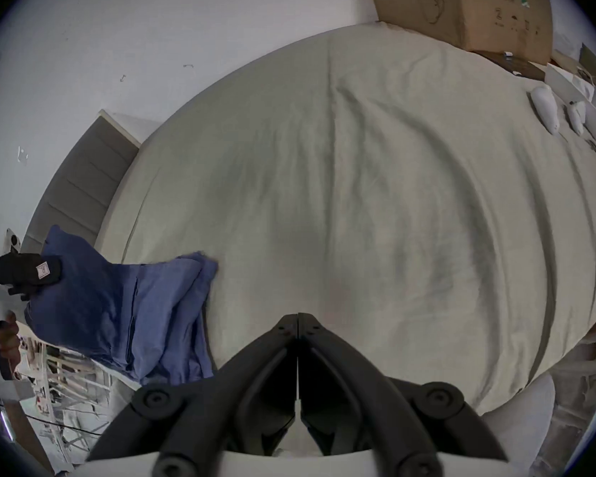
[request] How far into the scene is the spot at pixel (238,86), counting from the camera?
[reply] 52.4 centimeters, roughly.
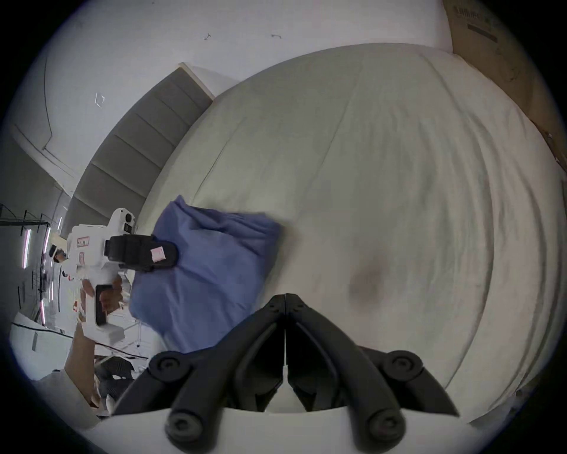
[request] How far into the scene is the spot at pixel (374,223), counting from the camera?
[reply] 15.5 centimeters, roughly.
